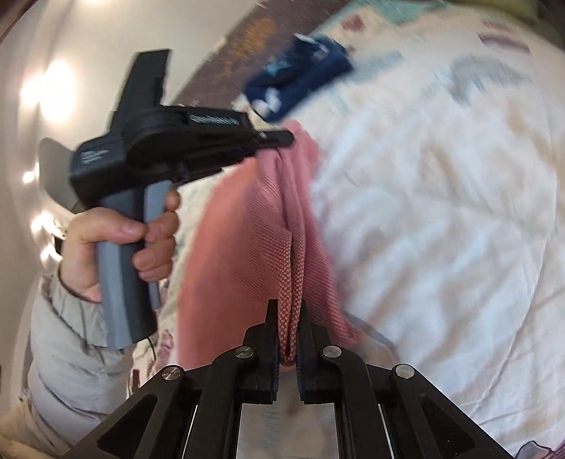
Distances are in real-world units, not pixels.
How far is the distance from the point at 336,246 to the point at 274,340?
8.8 cm

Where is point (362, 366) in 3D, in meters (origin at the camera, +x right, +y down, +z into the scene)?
(0.027, 0.046, 0.066)

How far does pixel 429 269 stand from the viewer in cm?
10.2

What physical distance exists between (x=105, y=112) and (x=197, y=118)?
6.279ft

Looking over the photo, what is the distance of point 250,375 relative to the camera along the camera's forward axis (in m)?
0.070

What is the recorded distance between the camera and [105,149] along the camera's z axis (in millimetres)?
98

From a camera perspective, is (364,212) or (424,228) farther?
(364,212)

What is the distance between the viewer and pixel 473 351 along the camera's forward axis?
66mm

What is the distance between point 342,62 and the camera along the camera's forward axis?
30.4 centimetres

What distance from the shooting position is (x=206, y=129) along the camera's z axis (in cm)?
12.1

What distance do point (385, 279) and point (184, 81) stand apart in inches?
61.15

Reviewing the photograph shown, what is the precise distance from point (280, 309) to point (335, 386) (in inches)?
2.01

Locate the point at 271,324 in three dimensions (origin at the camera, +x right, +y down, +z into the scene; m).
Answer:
(-0.005, 0.043, 0.100)

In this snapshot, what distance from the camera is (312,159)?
226mm

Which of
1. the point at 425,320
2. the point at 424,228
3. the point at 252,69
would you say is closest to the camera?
the point at 425,320

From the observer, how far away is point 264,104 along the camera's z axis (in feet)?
1.258

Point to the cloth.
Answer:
(247,226)

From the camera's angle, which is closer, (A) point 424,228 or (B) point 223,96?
(A) point 424,228
